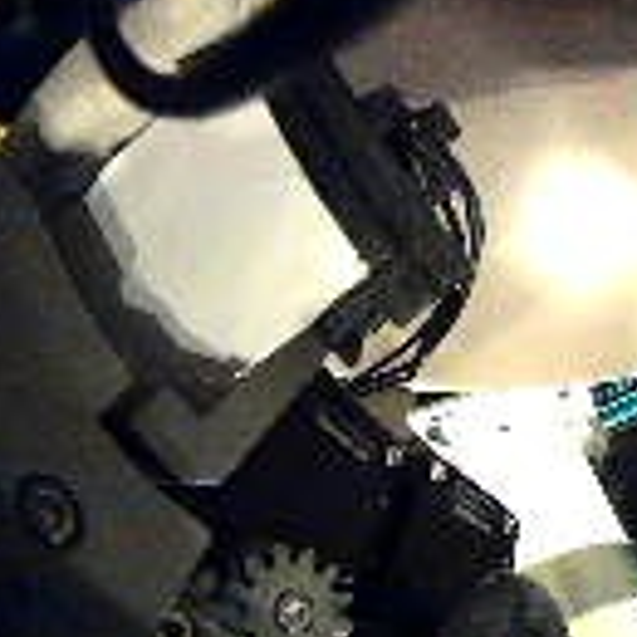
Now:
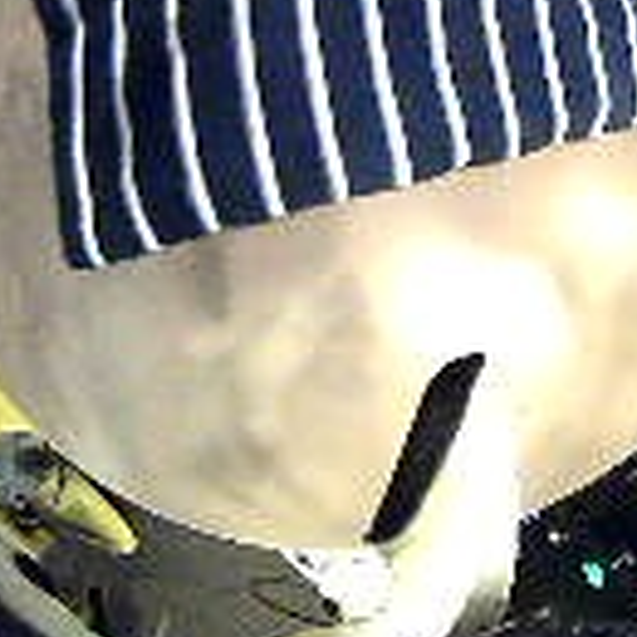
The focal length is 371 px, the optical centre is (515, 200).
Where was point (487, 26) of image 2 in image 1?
out of view
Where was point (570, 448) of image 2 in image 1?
out of view
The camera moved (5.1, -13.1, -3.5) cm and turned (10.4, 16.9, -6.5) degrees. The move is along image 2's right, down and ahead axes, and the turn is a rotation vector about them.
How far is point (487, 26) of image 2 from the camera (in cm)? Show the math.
Match in image 1: out of view, so can't triangulate
Depth by eye ≈ 16.5 cm
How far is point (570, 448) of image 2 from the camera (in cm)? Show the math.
Match in image 1: out of view, so can't triangulate
Depth by eye ≈ 27.6 cm
